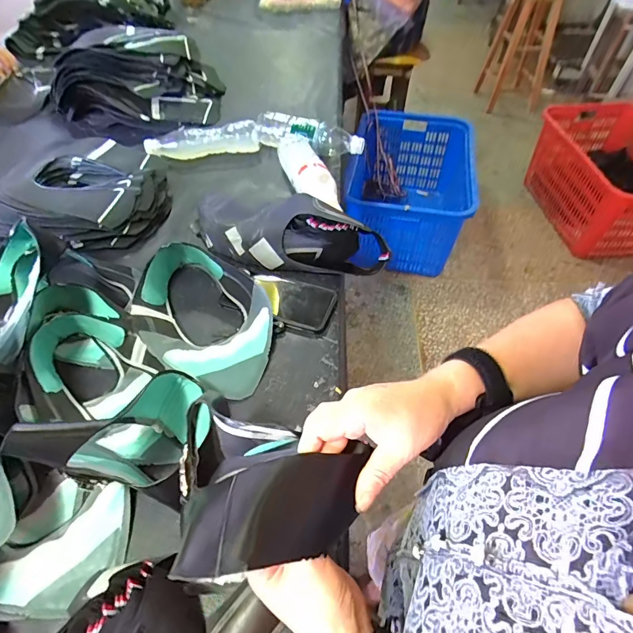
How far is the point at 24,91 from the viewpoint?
40.69 inches

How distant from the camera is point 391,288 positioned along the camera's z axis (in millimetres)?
1567

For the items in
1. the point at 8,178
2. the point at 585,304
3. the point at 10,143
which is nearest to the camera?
the point at 585,304

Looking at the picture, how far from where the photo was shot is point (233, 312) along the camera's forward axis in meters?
0.595

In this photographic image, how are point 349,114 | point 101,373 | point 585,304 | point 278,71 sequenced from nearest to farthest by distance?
point 585,304 → point 101,373 → point 278,71 → point 349,114

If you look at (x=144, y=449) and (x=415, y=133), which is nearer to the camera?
(x=144, y=449)

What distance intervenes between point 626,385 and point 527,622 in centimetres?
12.1

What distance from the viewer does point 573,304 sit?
33.7cm

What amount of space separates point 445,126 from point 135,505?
5.684ft

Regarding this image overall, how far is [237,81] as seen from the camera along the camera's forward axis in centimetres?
119.2

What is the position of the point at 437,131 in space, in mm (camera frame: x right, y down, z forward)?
(501, -766, 1693)

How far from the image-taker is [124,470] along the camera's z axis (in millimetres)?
424

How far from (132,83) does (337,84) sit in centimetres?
49.1

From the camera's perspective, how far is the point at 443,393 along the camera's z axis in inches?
11.54

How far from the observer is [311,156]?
0.749 meters

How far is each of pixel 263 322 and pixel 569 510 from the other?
42.2 cm

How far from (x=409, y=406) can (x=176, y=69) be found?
3.191 ft

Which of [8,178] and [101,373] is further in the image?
[8,178]

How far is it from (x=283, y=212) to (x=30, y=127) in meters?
0.719

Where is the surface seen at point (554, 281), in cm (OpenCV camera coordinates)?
(93.2, -13.5, 159.7)

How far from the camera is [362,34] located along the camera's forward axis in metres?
1.727

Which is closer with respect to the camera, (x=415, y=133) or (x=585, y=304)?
(x=585, y=304)

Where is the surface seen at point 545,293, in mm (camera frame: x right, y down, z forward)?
(888, -91, 1583)
